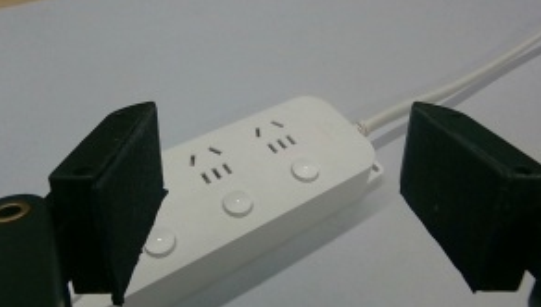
Need depth of the strip at column 252, row 195 from the camera.
20.6 centimetres
Which is the more faraway one, the point at column 25, row 152 or the point at column 239, row 24?
the point at column 239, row 24
Is the point at column 343, row 24 nearer the camera than the point at column 184, row 139 is? Yes or no?
no
Tell me the distance between the camera and the point at column 393, row 178.
26.2 centimetres
The point at column 390, row 39 closer than 50 centimetres to the lens? Yes or no?
yes
From the camera, how far is the point at column 391, row 256?
22.5 centimetres
